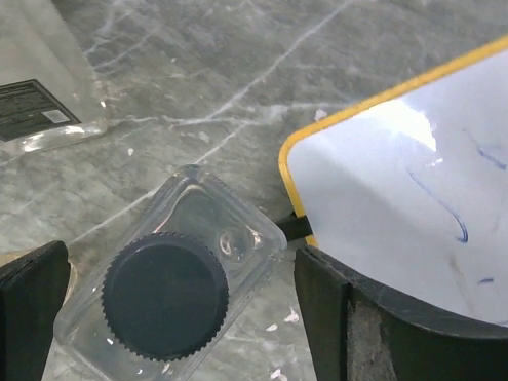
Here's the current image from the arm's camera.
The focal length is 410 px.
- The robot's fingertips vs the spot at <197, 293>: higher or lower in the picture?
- The robot's fingertips are higher in the picture.
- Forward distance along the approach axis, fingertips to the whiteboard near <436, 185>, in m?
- Estimated 0.07m.
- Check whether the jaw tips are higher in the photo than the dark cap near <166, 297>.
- Yes.
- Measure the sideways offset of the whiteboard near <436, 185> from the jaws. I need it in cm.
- 14cm right.
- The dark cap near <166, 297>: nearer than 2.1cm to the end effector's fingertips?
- No
